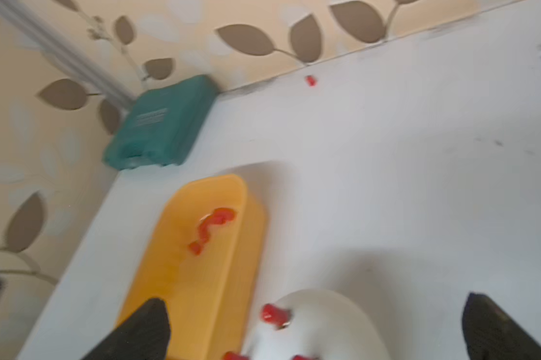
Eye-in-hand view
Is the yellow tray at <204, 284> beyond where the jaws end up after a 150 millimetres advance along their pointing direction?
yes

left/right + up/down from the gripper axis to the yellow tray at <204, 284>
It's 151 millimetres left and 294 millimetres down.

